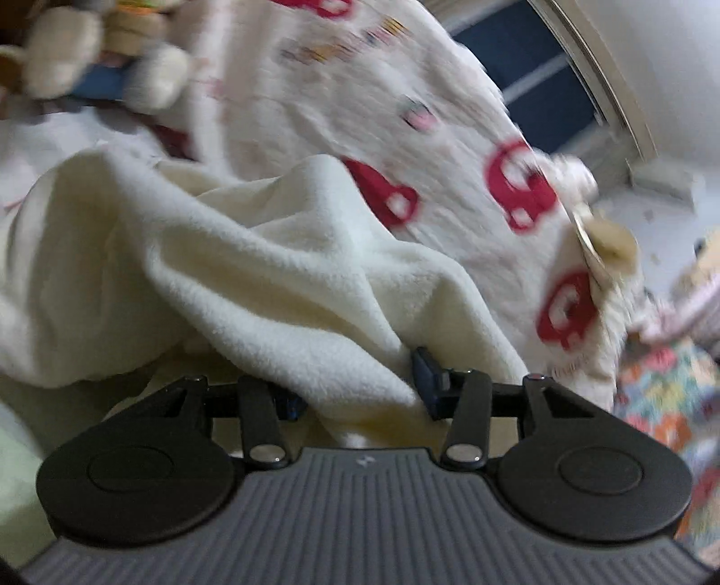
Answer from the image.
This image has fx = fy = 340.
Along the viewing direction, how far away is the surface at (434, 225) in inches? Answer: 24.9 inches from the camera.
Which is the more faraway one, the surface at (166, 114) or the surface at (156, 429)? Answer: The surface at (166, 114).
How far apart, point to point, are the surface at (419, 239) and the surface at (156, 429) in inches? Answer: ~23.8 inches
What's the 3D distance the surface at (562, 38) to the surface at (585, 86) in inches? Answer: Around 18.5 inches, point to point.
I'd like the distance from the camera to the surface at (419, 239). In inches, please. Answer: I'd estimate 25.0 inches.
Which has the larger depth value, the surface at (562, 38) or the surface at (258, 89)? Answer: The more distant is the surface at (562, 38).
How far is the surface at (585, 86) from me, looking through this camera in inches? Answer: Maybe 82.0 inches.
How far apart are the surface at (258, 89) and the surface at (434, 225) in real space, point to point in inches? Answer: Approximately 16.3 inches.
